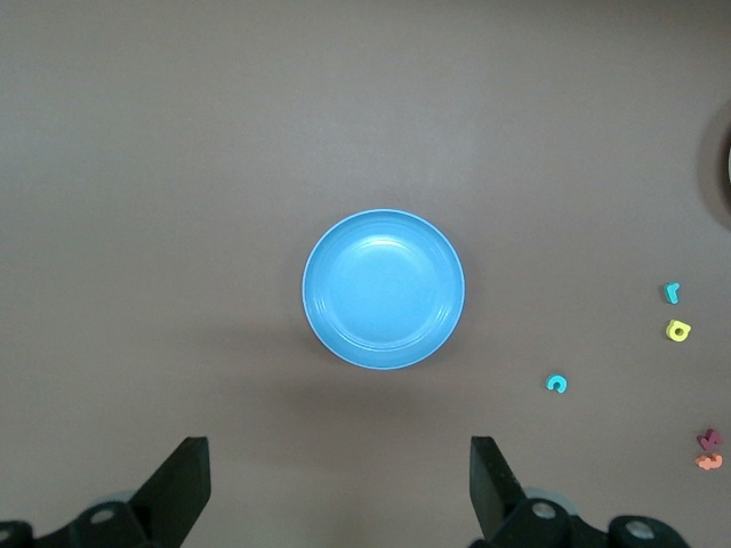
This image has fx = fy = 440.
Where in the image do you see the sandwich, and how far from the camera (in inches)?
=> There isn't a sandwich in this view.
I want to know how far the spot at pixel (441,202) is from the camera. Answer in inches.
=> 21.8 inches
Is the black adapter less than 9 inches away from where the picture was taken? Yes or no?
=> I can't see the black adapter here.
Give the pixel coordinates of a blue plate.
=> (385,289)
